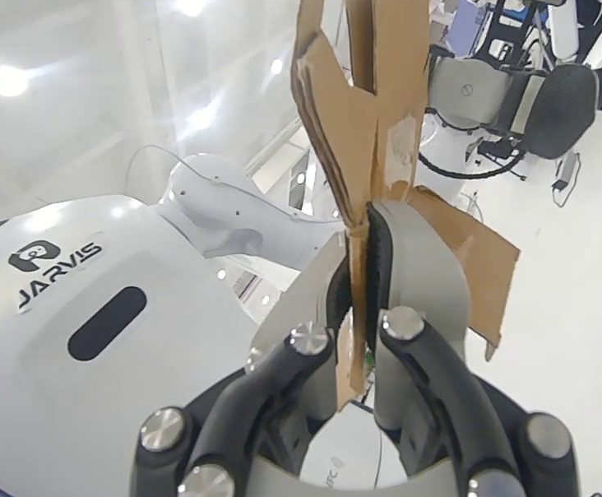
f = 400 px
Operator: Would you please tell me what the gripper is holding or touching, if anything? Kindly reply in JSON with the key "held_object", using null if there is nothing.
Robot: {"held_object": "brown cardboard"}
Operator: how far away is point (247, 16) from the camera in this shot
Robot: 205.4 inches
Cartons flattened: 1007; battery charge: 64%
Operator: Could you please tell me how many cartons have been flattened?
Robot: 1007 cartons
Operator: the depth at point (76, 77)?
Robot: 172.9 inches
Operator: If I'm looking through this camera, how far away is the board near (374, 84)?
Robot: 4.4 inches
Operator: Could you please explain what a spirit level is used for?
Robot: A spirit level is used to check whether a surface is perfectly horizontal or vertical.
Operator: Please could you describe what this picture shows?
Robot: A gripper holds a piece of brown cardboard beside a white robot in a bright room, with a grey chair in the background.
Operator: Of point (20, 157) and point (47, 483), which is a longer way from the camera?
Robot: Point (20, 157)
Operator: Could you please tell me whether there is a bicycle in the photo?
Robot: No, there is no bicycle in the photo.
